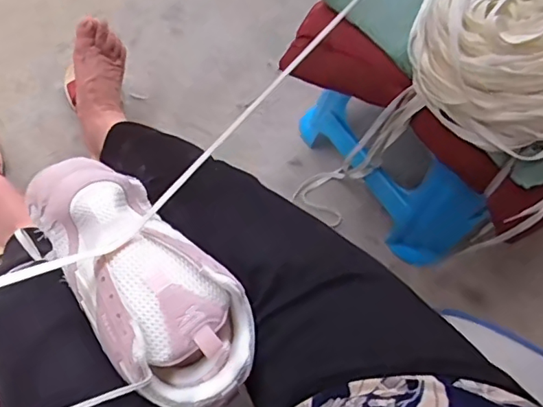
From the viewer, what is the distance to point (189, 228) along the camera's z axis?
1.541 feet

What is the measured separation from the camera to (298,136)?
2.957 ft

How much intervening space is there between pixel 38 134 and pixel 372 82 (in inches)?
23.04

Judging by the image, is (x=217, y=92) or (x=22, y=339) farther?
(x=217, y=92)

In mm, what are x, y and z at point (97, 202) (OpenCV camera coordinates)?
(-142, -1, 412)

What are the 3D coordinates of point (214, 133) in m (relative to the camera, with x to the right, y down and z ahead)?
(-0.098, -0.120, 0.884)

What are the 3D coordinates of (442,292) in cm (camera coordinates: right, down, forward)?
(26.0, 13.7, 83.8)

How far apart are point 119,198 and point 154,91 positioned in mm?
541

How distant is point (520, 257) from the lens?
0.828 m

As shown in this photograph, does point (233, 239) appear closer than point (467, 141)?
Yes

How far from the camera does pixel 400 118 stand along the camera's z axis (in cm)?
62.2

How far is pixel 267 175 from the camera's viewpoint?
2.884ft

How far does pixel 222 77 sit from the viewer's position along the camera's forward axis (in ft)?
3.016

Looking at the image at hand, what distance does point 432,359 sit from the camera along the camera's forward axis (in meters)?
0.454

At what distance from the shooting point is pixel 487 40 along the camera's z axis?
1.679 ft

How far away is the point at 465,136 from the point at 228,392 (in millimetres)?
356

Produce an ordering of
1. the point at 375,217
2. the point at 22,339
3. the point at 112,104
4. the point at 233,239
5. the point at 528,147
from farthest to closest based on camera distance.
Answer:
the point at 375,217 → the point at 112,104 → the point at 528,147 → the point at 233,239 → the point at 22,339

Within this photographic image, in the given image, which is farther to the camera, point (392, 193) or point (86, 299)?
point (392, 193)

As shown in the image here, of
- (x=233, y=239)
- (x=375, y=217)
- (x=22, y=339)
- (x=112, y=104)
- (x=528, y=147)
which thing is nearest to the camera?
(x=22, y=339)

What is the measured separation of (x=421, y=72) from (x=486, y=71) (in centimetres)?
6.6

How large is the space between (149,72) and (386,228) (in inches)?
19.61

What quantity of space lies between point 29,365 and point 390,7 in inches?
19.99

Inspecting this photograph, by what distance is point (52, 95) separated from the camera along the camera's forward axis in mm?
889
